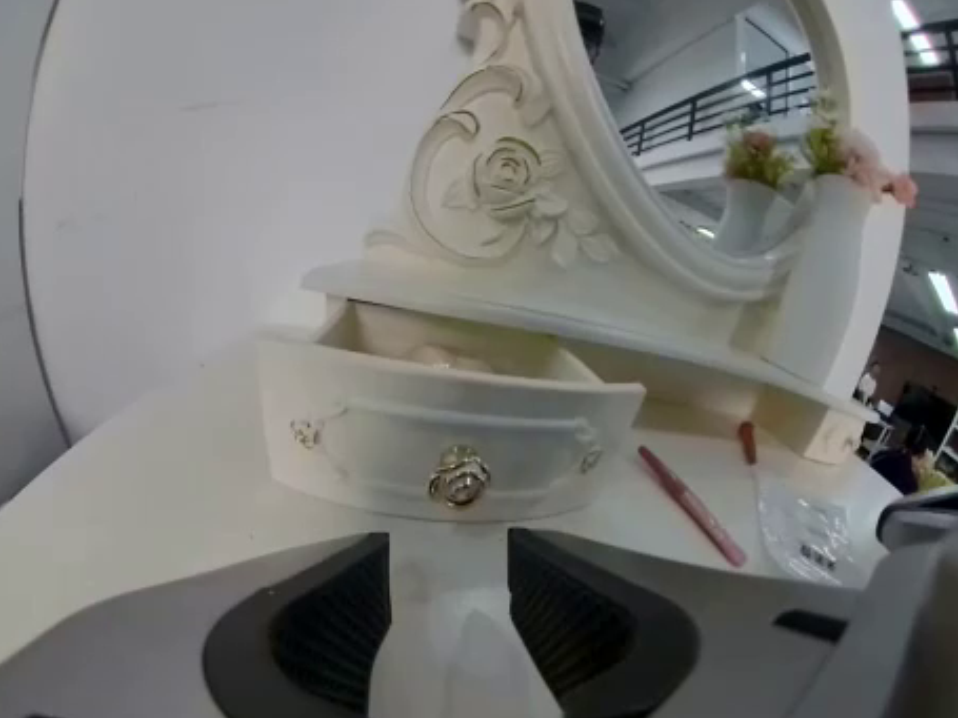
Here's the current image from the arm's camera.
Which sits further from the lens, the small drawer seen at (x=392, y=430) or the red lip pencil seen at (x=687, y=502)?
red lip pencil
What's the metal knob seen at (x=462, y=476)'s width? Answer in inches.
0.9
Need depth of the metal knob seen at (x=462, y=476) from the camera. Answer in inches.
5.0
